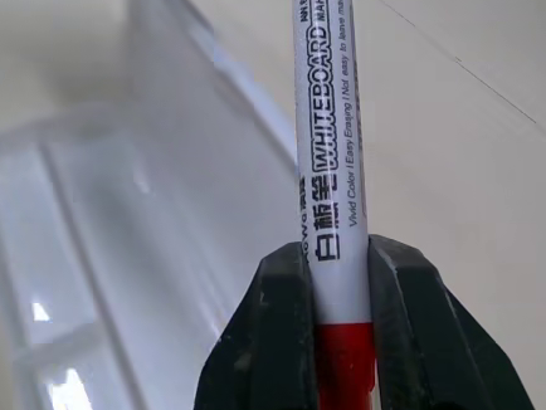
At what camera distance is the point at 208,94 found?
0.684ft

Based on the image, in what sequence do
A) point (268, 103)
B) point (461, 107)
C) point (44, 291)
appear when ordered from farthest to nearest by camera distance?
point (461, 107), point (44, 291), point (268, 103)

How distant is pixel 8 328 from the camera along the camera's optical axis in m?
0.222

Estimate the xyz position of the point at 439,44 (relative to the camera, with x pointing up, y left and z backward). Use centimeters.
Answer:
(11.6, -12.1, -35.5)

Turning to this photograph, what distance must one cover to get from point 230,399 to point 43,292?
0.648 feet

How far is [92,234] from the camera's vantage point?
0.251 metres

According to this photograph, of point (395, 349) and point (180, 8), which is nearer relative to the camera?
point (395, 349)

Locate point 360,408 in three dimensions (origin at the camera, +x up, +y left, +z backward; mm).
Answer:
(-35, -15, -84)

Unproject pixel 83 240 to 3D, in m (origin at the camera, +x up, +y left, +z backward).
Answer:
(-0.018, 0.093, -0.248)

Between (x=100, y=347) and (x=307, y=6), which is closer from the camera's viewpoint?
(x=307, y=6)

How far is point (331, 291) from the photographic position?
88mm

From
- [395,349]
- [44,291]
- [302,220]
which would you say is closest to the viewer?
[395,349]

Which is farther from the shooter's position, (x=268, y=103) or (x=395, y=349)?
(x=268, y=103)

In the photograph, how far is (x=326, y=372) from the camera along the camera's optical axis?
8.5cm

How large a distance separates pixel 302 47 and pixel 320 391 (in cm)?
6.7

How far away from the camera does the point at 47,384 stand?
0.681 ft

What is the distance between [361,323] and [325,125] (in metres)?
0.038

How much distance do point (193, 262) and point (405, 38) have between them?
233 mm

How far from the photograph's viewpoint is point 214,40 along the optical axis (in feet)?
0.633

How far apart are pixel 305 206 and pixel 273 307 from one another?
2.8 centimetres

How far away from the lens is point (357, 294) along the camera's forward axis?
0.088 metres

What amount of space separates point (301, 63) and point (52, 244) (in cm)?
19.1

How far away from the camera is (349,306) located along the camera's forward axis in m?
0.087
